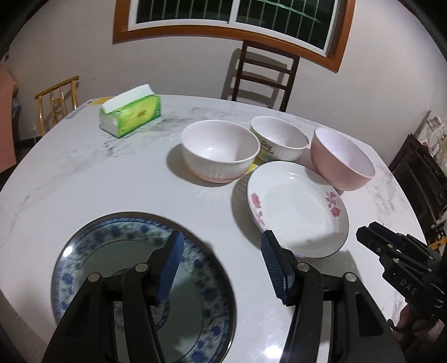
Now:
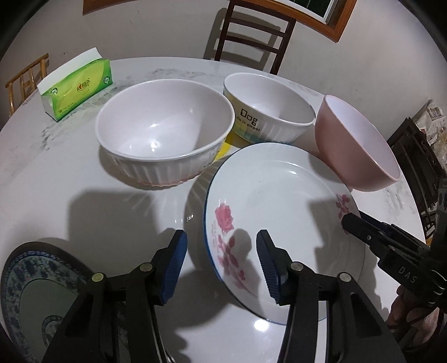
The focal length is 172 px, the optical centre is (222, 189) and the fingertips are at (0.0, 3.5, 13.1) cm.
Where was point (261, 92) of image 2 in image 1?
[274, 129]
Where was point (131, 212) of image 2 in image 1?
[197, 198]
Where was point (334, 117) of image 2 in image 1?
[321, 144]
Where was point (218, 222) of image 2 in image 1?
[253, 202]
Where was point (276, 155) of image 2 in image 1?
[284, 169]
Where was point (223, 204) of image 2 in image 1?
[254, 193]
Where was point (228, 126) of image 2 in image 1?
[257, 150]
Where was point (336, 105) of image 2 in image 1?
[324, 135]
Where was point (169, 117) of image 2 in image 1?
[218, 144]
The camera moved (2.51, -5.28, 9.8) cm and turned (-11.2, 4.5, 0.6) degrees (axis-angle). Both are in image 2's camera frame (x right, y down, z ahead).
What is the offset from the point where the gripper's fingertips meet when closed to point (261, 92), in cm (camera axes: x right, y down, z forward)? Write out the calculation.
In image 1: (274, 129)
Lens distortion: too large to triangulate
Depth ≈ 21.0 cm
Right of the camera ≈ 5.5 cm
Down from the camera ≈ -13.8 cm
From the fingertips = (right, down, depth) - fingertips = (5.5, -13.8, 21.0) - (0.0, 3.5, 13.1) = (5.5, -17.3, 7.9) cm
Between the fingers? no
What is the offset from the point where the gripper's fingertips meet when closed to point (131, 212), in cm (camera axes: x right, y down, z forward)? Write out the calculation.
In image 1: (197, 198)
Lens distortion: too large to triangulate
Depth ≈ 13.3 cm
Right of the camera ≈ -7.9 cm
Down from the camera ≈ 1.9 cm
From the fingertips = (right, down, depth) - fingertips = (-7.9, 1.9, 13.3) - (0.0, 3.5, 13.1) = (-7.9, -1.6, 0.2) cm
Between the fingers? no
